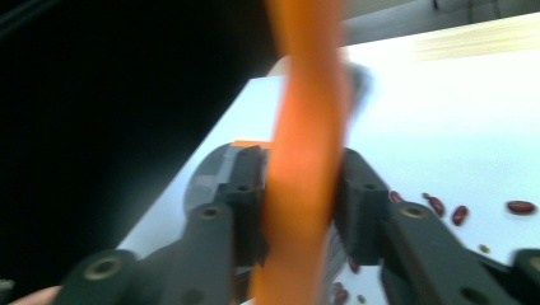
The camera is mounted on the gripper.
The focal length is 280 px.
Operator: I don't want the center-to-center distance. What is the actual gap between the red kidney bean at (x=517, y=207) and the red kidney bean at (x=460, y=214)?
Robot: roughly 24mm
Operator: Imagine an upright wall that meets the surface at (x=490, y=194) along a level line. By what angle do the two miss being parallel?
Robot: roughly 90°
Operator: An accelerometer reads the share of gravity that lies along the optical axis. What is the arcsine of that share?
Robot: roughly 37°
